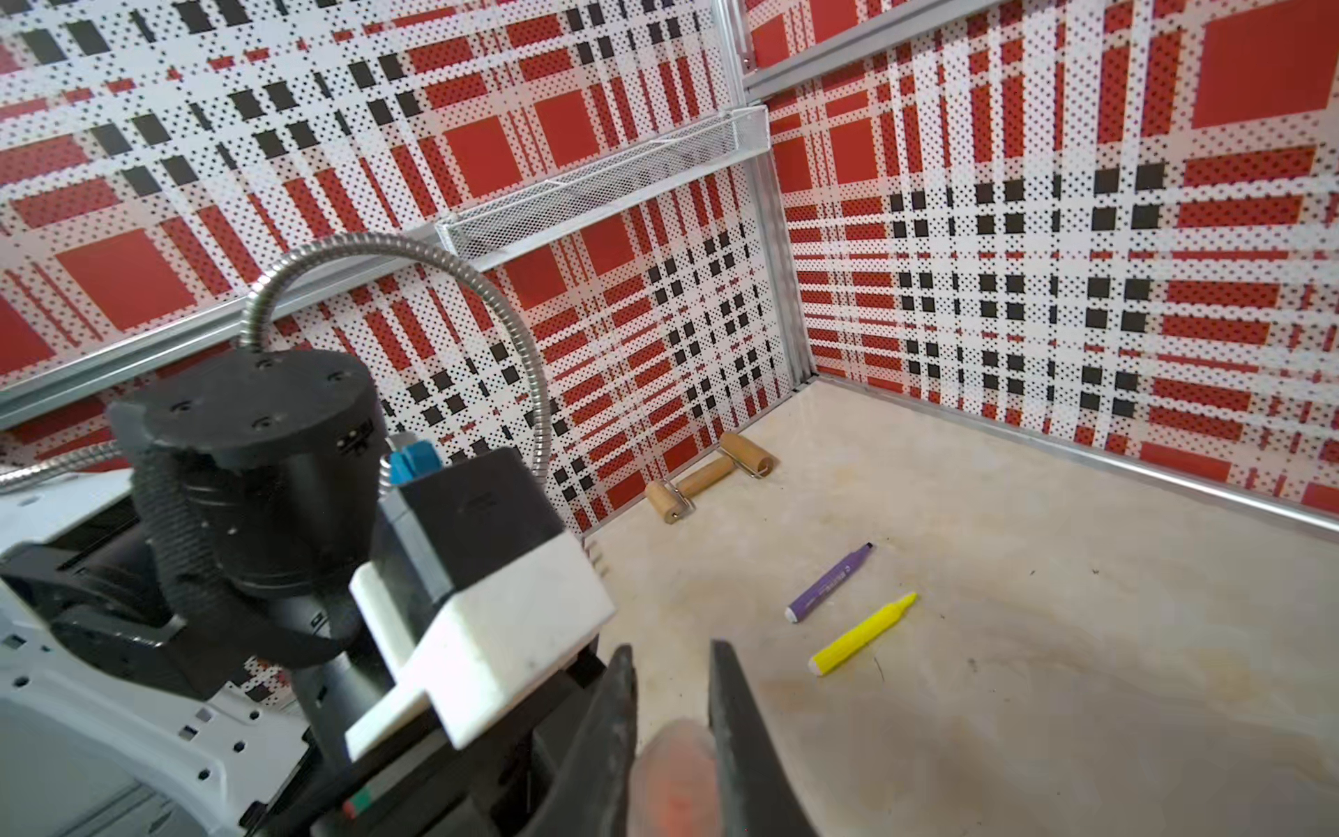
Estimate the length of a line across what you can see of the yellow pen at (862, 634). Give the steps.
Actual span ~ 12.3 cm
Edges: (811, 671), (917, 596)
Span in pixels = sqrt((917 - 811)**2 + (671 - 596)**2) = 130 px
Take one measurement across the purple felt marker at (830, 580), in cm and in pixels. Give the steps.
Actual span ~ 12.4 cm
Edges: (788, 619), (871, 543)
Span in pixels = sqrt((871 - 788)**2 + (619 - 543)**2) = 113 px
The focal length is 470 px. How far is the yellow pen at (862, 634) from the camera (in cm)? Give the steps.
Distance from the camera = focal length * actual span / span in pixels = 470 * 12.3 / 130 = 44.5 cm
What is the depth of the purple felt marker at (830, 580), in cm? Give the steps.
Distance from the camera = focal length * actual span / span in pixels = 470 * 12.4 / 113 = 51.6 cm
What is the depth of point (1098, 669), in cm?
35.8
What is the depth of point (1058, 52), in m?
0.419
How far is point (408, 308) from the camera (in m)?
0.567
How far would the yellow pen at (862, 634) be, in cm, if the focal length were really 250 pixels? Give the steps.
Distance from the camera = focal length * actual span / span in pixels = 250 * 12.3 / 130 = 23.7 cm
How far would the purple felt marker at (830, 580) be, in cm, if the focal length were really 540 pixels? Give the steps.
Distance from the camera = focal length * actual span / span in pixels = 540 * 12.4 / 113 = 59.3 cm
